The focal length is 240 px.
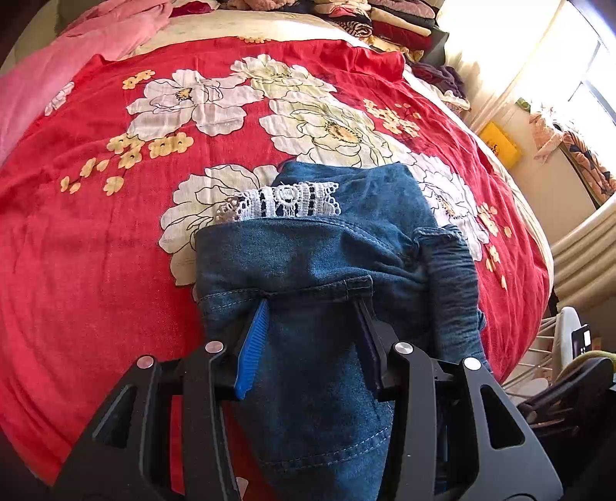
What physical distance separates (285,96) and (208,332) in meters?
0.27

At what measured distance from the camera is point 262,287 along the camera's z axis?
0.11m

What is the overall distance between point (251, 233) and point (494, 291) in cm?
24.8

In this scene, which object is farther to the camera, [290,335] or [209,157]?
[209,157]

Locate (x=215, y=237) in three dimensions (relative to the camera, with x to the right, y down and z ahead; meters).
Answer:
(-0.047, -0.005, 0.114)

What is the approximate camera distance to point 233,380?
0.06m

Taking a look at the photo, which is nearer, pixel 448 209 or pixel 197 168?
pixel 197 168

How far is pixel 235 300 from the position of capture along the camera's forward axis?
0.342 feet

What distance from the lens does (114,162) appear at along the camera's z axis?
0.512ft

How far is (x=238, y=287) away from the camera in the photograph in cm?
10.6

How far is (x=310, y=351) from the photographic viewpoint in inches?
4.05

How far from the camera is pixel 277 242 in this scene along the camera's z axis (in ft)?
0.37

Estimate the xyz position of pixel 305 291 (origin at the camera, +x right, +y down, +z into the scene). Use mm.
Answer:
(-1, 20, 107)

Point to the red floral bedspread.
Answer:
[96,231]

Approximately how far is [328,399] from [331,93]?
354 millimetres

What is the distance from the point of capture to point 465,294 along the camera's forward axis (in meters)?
0.11

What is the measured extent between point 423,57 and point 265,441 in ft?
6.78
